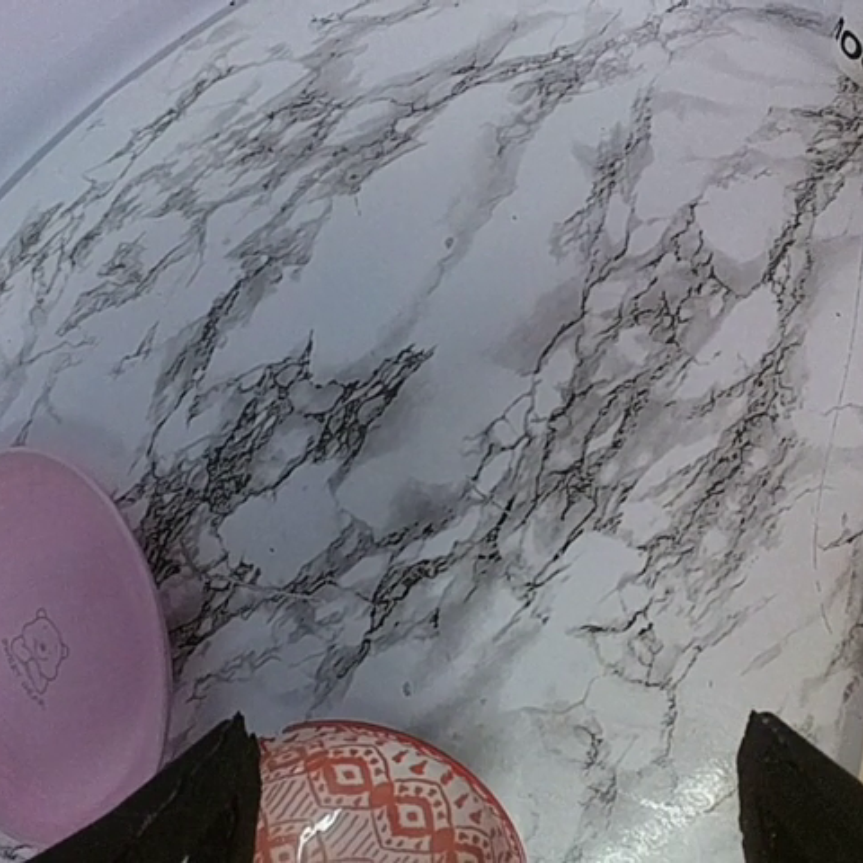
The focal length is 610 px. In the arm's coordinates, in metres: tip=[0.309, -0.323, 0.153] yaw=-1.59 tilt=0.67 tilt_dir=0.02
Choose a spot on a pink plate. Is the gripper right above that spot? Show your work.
Pink plate: at (35, 628)
Going straight down, the gripper lands at: (509, 663)
Offset right in the image ≈ -0.239 m
Offset up in the image ≈ -0.002 m
Image right, in the arm's axes = (cos(yaw), sin(yaw)) = (cos(-1.59), sin(-1.59)) = (-0.019, -1.000)
Image up, in the arm's axes = (-sin(yaw), cos(yaw)) = (1.000, -0.019)
Move = offset right × image right + offset up × image up = -0.239 × (-0.019, -1.000) + (-0.002) × (1.000, -0.019) = (0.003, 0.239) m
Target = tip + move = (0.309, -0.323) + (0.003, 0.239) = (0.312, -0.084) m
Length of the move = √(0.003² + 0.239²) = 0.239 m
Lined up (within 0.02 m)? 0.239 ≥ 0.02, so no
